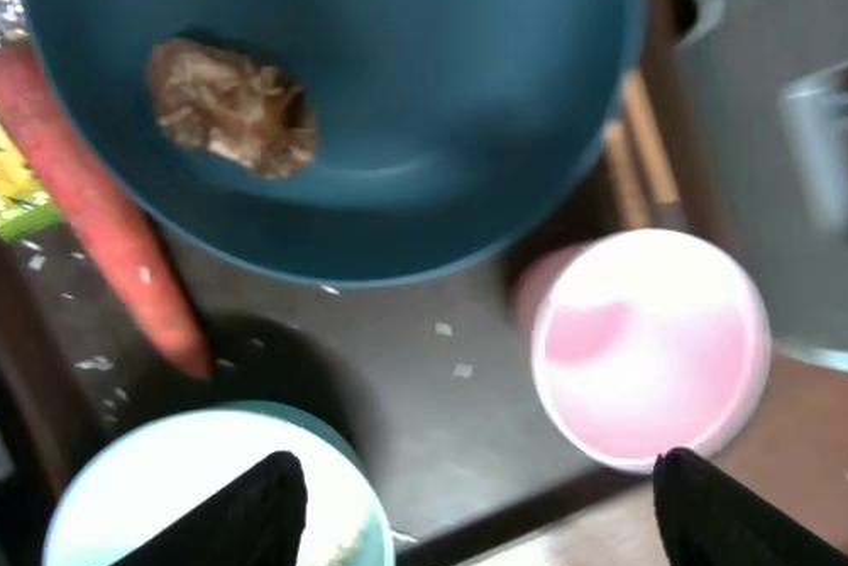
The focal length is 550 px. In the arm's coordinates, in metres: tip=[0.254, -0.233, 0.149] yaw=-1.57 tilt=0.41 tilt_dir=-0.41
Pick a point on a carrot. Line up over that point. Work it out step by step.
Carrot: pixel (107, 221)
Where the gripper would land: (420, 330)
Offset right in the image ≈ -0.118 m
Offset up in the image ≈ 0.047 m
Image right, in the arm's axes = (cos(yaw), sin(yaw)) = (cos(-1.57), sin(-1.57)) = (0.001, -1.000)
Image up, in the arm's axes = (-sin(yaw), cos(yaw)) = (1.000, 0.001)
Move = offset right × image right + offset up × image up = -0.118 × (0.001, -1.000) + 0.047 × (1.000, 0.001) = (0.047, 0.118) m
Target = tip + move = (0.254, -0.233) + (0.047, 0.118) = (0.301, -0.115) m
Distance to move = √(0.047² + 0.118²) = 0.127 m
Lined up to begin with (within 0.02 m)? 0.127 ≥ 0.02, so no
